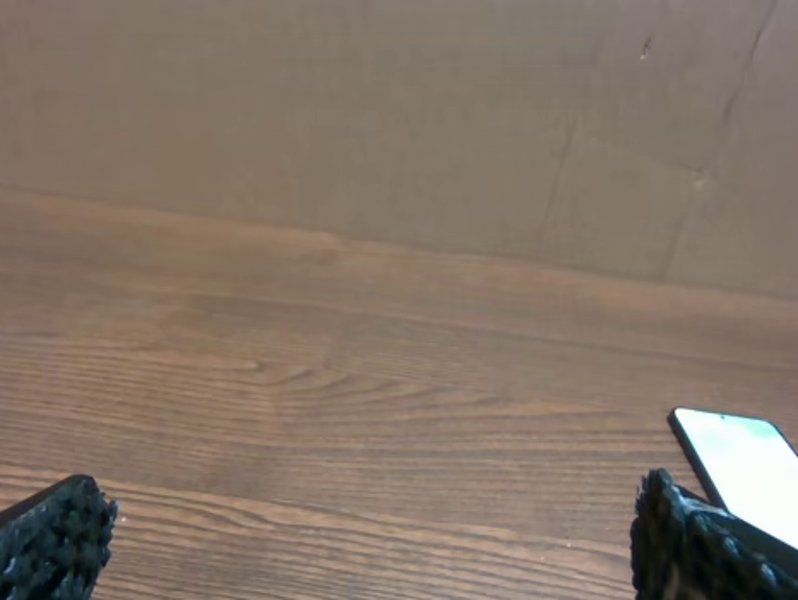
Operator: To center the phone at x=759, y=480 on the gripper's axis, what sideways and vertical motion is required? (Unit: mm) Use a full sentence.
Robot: The in-plane displacement from the gripper axis to the phone at x=759, y=480 amounts to 236 millimeters right and 173 millimeters down.
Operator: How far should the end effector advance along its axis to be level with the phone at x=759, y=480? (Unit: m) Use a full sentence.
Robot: The remaining forward travel before the fingers are even with the phone at x=759, y=480 is 0.190 meters.
